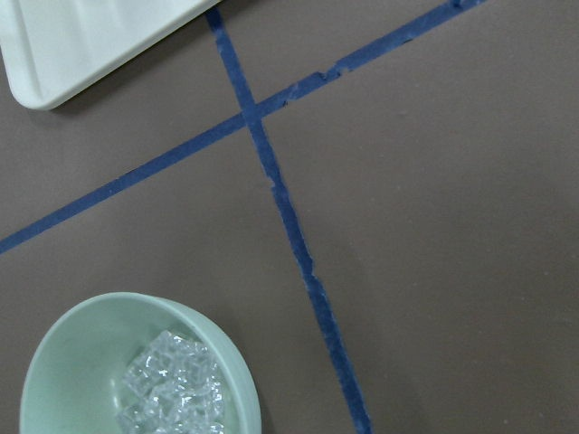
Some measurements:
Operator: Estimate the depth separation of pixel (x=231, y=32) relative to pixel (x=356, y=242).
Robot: 3.9 cm more distance.
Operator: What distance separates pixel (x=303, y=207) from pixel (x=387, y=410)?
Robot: Straight line: 11.7 cm.
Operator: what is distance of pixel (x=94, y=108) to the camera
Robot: Pixel (x=94, y=108) sits about 30.1 cm away.
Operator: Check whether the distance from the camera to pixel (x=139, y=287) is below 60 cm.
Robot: yes
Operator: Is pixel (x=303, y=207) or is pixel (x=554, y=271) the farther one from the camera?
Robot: pixel (x=303, y=207)
